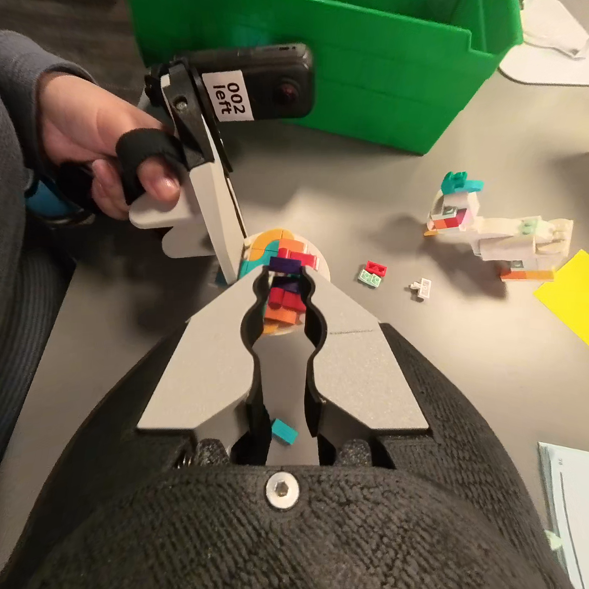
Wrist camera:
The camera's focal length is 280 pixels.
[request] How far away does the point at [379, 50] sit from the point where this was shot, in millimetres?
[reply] I'd estimate 212 mm.
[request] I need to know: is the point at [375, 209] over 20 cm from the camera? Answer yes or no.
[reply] Yes.
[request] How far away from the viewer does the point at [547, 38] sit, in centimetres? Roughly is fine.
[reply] 39 cm.
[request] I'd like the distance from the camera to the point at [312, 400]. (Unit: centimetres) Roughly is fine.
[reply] 7 cm or so.
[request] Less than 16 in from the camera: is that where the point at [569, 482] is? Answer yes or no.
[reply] Yes.
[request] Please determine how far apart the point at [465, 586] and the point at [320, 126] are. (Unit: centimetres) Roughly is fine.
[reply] Best guess: 32 cm.
